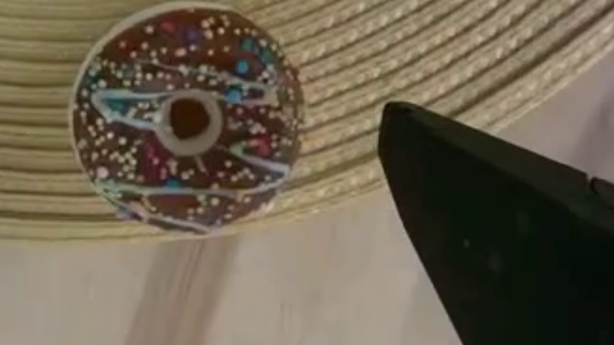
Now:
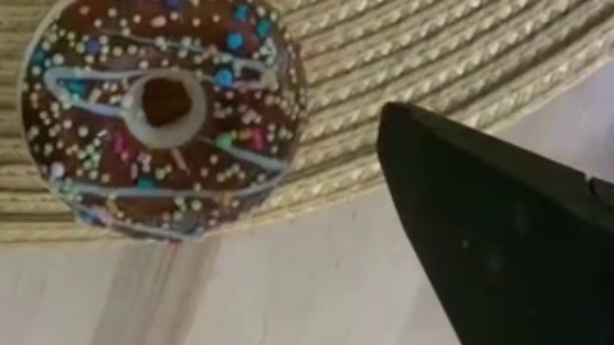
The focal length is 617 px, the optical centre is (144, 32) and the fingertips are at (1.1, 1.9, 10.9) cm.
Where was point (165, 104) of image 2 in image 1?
[189, 120]
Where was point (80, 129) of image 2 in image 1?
[120, 139]
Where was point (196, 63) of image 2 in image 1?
[212, 85]
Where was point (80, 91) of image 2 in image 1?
[120, 108]
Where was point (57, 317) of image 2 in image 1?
[99, 306]
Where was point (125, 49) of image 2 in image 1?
[155, 75]
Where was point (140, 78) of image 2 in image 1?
[167, 98]
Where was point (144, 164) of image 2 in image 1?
[171, 168]
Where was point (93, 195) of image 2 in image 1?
[130, 192]
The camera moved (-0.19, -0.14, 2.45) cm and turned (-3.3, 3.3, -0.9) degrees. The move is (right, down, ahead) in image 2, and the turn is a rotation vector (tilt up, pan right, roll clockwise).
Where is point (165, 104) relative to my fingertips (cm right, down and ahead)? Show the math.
In image 1: (189, 120)
Lens distortion: small
Without the rotation = (189, 120) rotated by (3.3, -3.3, 0.9) degrees = (152, 84)
Parallax in y = 84 - 104 = -20 px
Pixels from centre = 84 - 32 = 52 px
Depth = (focal length * move down - pixels from centre * move ahead) / parallax = (617 * (-0.14) - 52 * 2.45) / (-20) = (-86.38 - 127.4) / (-20) = -213.78 / (-20) = 10.7 cm
Right of the camera = (x - centre x) * depth / focal length = (165 - 144) * 10.7 / 617 = 0.4 cm
Down from the camera = (y - centre y) * depth / focal length = (104 - 32) * 10.7 / 617 = 1.2 cm
From the fingertips = (right, down, depth) - fingertips = (0.4, 1.2, 10.7) - (1.1, 1.9, 10.9) = (-0.7, -0.7, -0.2) cm
Between the fingers? yes
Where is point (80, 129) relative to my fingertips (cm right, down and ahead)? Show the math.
In image 1: (120, 139)
Lens distortion: small
Without the rotation = (120, 139) rotated by (3.3, -3.3, 0.9) degrees = (83, 102)
Parallax in y = 102 - 129 = -27 px
Pixels from centre = 102 - 32 = 70 px
Depth = (focal length * move down - pixels from centre * move ahead) / parallax = (617 * (-0.14) - 70 * 2.45) / (-27) = (-86.38 - 171.5) / (-27) = -257.88 / (-27) = 9.6 cm
Right of the camera = (x - centre x) * depth / focal length = (80 - 144) * 9.6 / 617 = -1.0 cm
Down from the camera = (y - centre y) * depth / focal length = (129 - 32) * 9.6 / 617 = 1.5 cm
From the fingertips = (right, down, depth) - fingertips = (-1.0, 1.5, 9.6) - (1.1, 1.9, 10.9) = (-2.1, -0.4, -1.3) cm
Between the fingers? maybe
